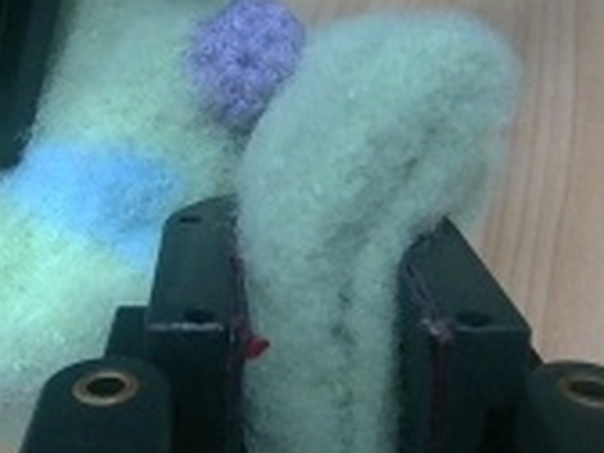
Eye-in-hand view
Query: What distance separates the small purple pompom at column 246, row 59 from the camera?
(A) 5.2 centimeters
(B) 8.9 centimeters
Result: B
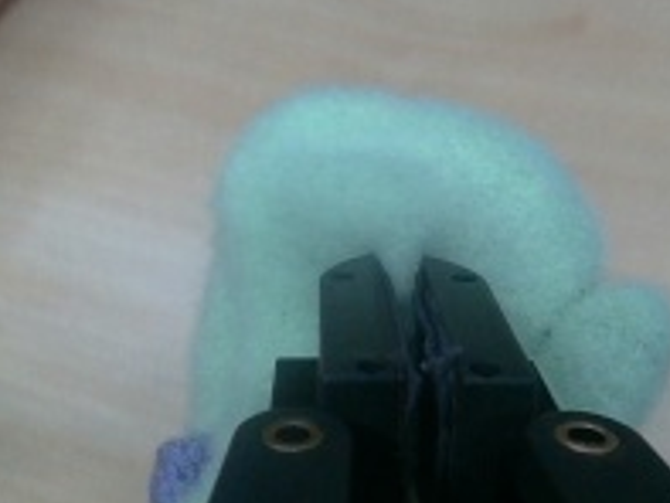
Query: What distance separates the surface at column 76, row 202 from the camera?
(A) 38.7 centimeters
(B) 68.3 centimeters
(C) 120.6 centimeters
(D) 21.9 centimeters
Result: D
